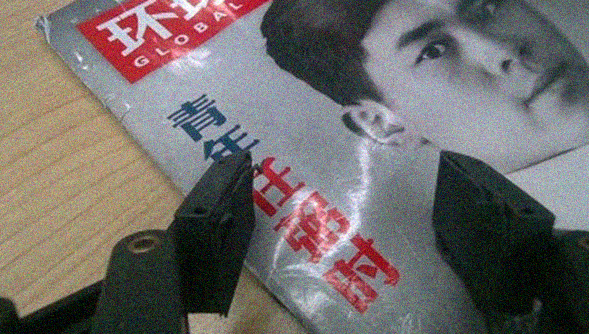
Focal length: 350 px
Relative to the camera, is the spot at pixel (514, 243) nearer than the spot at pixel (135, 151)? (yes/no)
yes

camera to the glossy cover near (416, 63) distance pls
about 5.4 inches

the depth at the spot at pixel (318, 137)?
about 4.8 inches

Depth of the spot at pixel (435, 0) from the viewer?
about 6.0 inches

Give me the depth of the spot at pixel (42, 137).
about 5.2 inches

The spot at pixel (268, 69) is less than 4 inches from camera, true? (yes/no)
no

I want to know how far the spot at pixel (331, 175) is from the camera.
about 4.5 inches

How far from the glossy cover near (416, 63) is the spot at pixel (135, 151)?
about 4.4 inches

